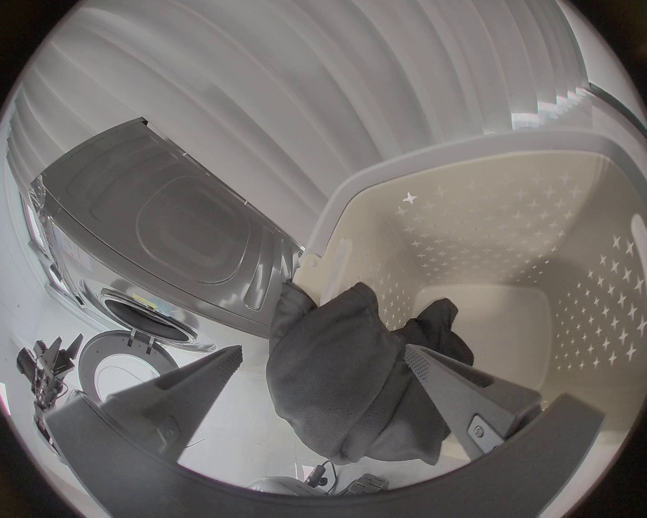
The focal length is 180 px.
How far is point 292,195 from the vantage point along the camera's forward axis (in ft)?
2.02

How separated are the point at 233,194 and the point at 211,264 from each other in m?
0.27

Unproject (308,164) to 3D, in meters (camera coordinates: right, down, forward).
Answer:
(-0.049, -0.294, 0.504)

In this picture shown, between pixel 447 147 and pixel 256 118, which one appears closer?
pixel 447 147

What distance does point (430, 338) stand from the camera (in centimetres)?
30.9

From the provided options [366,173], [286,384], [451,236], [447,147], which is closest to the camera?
[286,384]

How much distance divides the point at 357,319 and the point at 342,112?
1.745 feet

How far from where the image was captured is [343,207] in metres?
0.23

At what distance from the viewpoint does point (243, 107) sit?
34.6 centimetres

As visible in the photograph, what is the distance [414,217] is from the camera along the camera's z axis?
239 mm

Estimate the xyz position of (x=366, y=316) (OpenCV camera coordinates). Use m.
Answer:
(0.043, 0.058, 0.167)

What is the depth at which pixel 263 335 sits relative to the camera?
0.37 metres

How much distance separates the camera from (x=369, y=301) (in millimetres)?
179

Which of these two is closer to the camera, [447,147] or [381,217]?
[447,147]

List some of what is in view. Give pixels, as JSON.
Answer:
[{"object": "open round door", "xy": [118, 361]}, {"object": "garment", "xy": [337, 378]}]

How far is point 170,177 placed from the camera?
0.32 metres

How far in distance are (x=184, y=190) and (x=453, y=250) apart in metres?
0.60

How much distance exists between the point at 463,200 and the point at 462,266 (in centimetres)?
16.8
